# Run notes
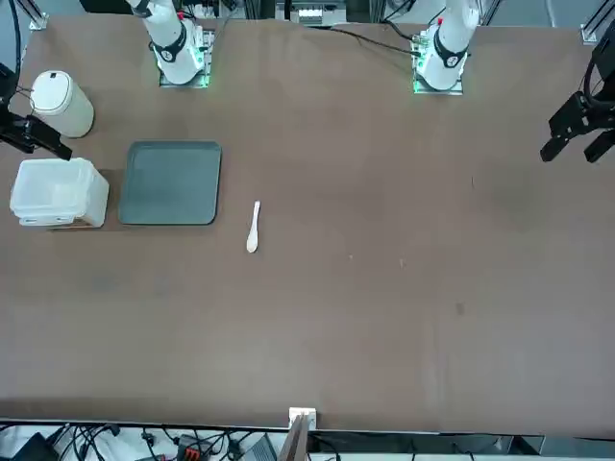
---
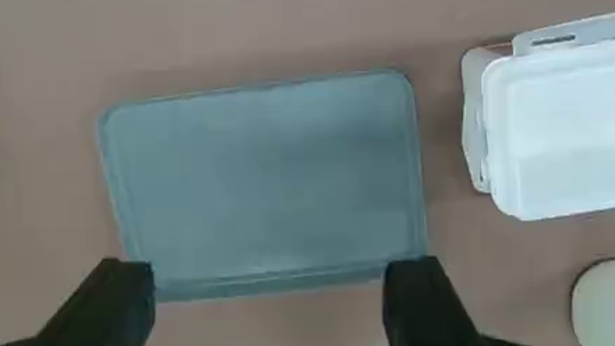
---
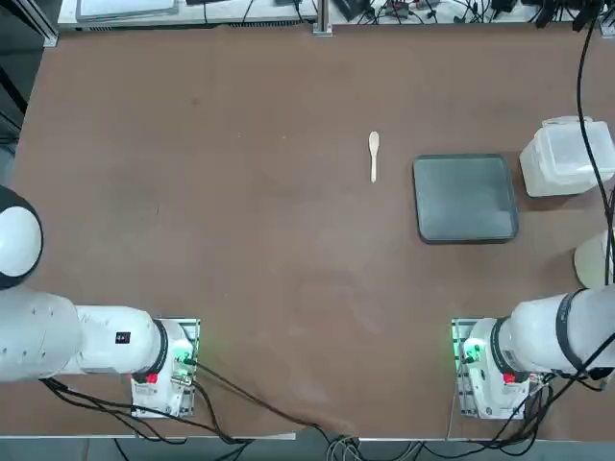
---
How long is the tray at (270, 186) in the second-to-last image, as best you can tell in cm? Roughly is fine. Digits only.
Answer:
35
